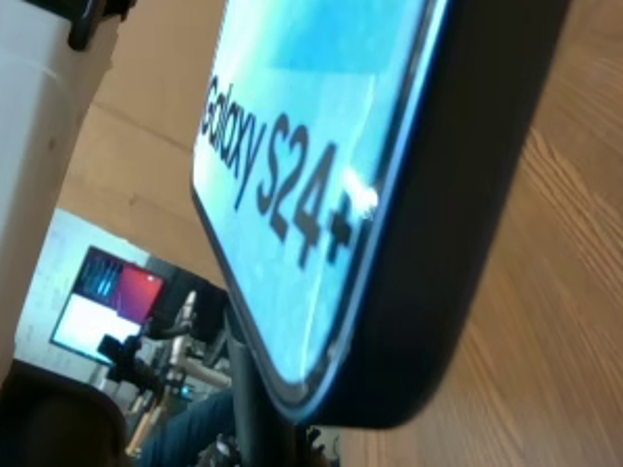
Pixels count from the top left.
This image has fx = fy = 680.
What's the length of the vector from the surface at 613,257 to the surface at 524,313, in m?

0.096 metres.

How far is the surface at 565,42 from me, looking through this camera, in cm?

73.5 centimetres.

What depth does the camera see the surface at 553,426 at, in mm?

477 millimetres.

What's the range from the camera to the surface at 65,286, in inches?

181.7 inches.

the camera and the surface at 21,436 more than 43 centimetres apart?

No.

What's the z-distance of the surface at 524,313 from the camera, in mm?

572 millimetres.

